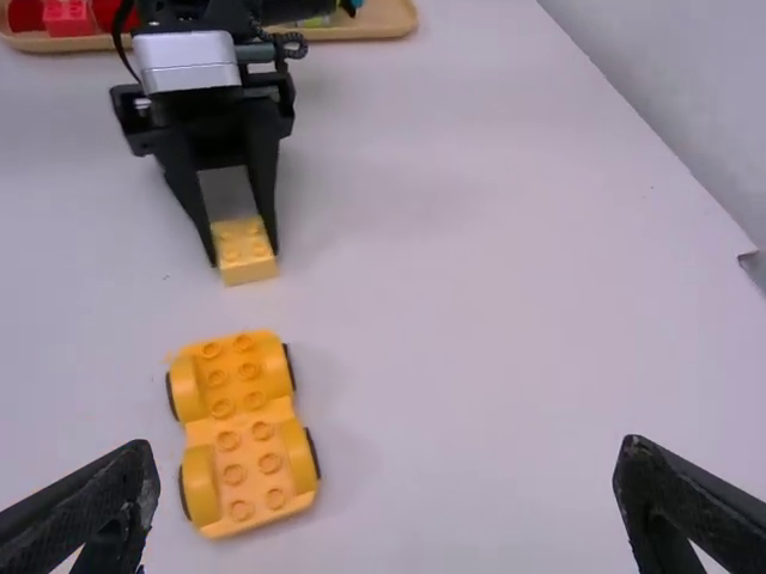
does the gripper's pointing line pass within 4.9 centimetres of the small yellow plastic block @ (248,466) No
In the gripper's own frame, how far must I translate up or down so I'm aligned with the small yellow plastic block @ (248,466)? Down 93 millimetres
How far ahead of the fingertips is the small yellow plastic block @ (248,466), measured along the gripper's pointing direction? 88 millimetres
